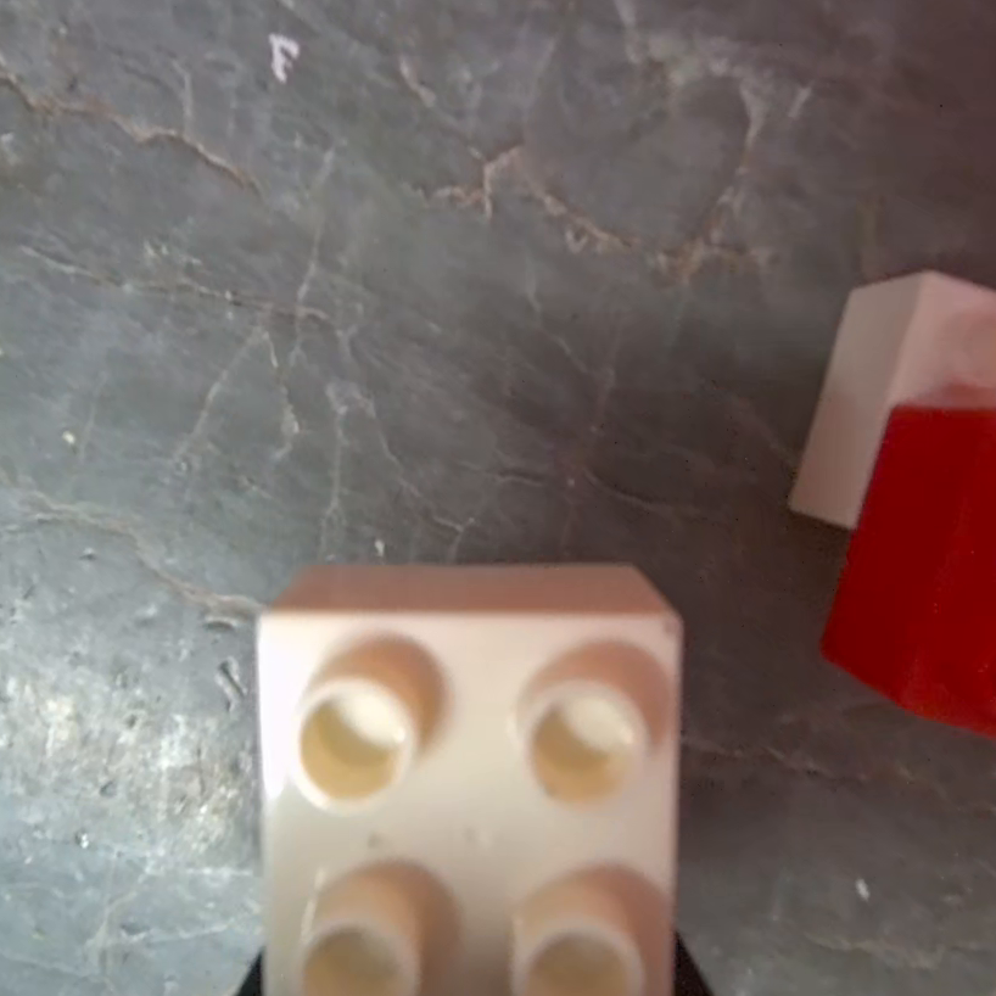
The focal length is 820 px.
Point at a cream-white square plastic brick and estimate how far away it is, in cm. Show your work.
Location: (470, 697)
Edge pixels: (264, 807), (676, 807)
Size in pixels = 676 - 264 = 412 px
Actual size: about 3.1 cm
Depth = focal length * actual size / size in pixels = 820 * 3.1 / 412 = 6.2 cm
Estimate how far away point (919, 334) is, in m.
0.10
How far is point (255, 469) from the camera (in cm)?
12.0
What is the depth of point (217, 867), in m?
0.12
